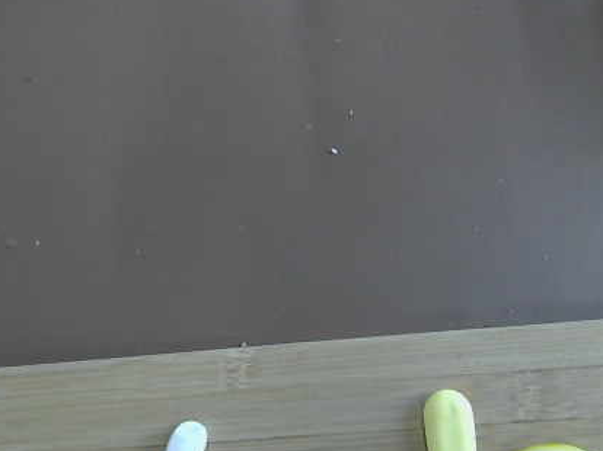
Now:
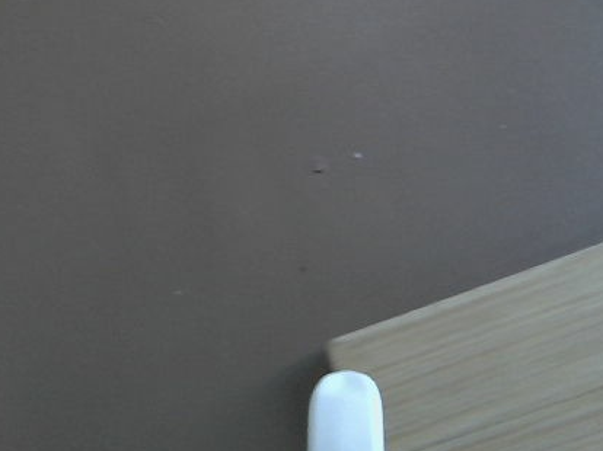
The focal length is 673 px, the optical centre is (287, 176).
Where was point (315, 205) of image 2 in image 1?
out of view
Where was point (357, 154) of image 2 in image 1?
[36, 241]
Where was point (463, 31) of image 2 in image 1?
[139, 172]
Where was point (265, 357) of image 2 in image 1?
out of view
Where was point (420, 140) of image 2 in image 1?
[80, 244]
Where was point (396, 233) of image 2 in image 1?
[41, 306]
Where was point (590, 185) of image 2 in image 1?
[174, 310]
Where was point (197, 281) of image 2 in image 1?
out of view
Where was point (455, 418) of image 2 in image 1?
[12, 443]
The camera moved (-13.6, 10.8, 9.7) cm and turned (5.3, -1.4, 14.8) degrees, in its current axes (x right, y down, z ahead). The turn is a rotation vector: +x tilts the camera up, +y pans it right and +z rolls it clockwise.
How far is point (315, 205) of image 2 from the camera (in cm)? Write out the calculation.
Same point in image 1: out of view, so can't triangulate
Estimated depth: about 25.8 cm
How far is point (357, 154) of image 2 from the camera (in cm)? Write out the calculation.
Same point in image 1: (36, 241)
Lens distortion: small
With the camera's turn undone = (36, 241) rotated by (-5.3, 1.4, -14.8) degrees = (83, 364)
Disparity in x = 83 - 357 = -274 px
Pixels from centre = 83 - 287 = -204 px
Depth = (focal length * move right - pixels from centre * move ahead) / disparity = (673 * (-13.6) - (-204) * 9.7) / (-274) = (-9152.8 - (-1978.8)) / (-274) = -7174 / (-274) = 26.2 cm
